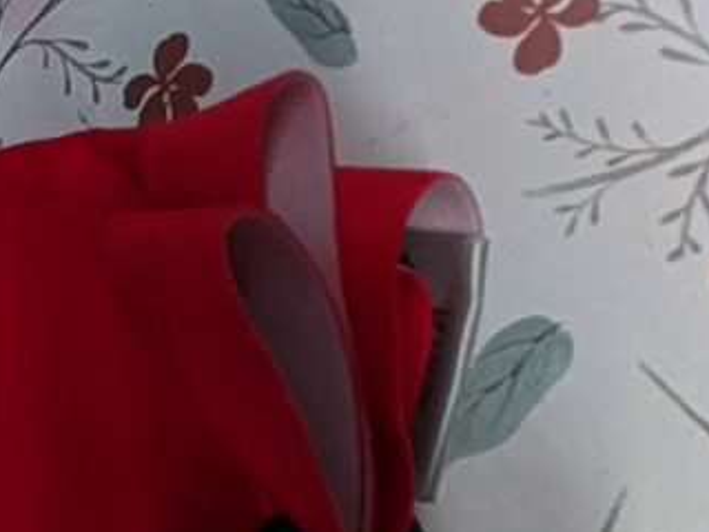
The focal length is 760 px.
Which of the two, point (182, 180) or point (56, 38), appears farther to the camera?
point (56, 38)

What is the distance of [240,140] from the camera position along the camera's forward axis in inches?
3.65

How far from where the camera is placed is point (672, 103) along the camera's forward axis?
0.326 feet

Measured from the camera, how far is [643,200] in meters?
0.101

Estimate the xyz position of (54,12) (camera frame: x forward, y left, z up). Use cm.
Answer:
(13.2, 5.8, 4.8)

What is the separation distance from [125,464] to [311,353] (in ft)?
0.164

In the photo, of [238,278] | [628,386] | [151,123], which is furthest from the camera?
[151,123]

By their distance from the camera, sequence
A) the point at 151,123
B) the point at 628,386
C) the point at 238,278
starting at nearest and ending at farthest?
1. the point at 238,278
2. the point at 628,386
3. the point at 151,123

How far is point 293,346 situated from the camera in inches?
3.37

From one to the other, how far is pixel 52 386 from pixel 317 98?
0.067m

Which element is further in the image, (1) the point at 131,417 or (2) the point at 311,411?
(1) the point at 131,417

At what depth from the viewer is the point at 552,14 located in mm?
104

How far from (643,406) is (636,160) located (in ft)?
0.115

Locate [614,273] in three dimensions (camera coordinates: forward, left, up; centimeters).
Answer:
(10.3, -3.7, -0.2)

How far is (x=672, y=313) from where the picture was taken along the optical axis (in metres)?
0.100

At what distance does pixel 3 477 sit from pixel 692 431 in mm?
115

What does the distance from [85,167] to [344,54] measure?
0.159 feet

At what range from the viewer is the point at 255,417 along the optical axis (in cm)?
8.7

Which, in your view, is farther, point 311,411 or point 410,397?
point 410,397

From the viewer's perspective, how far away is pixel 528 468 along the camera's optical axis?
107mm

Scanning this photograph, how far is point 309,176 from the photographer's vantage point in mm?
95

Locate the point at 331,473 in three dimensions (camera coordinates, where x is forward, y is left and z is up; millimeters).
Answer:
(84, 3, -24)
